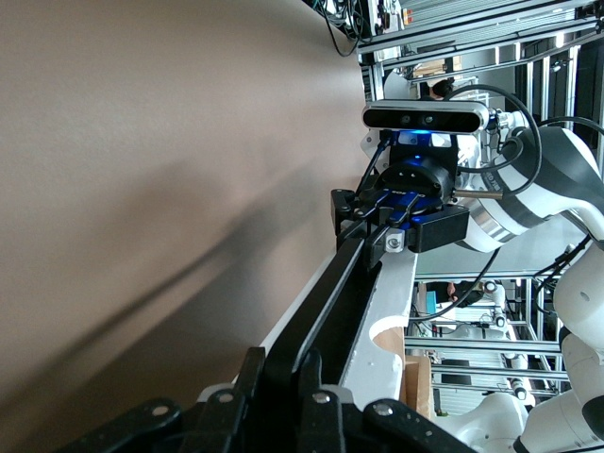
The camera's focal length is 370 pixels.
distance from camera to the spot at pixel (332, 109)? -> 89.7 cm
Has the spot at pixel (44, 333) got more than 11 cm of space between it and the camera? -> yes
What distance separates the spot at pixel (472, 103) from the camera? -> 33.8 cm
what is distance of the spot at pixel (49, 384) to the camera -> 22.4 cm
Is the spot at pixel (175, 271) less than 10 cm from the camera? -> no
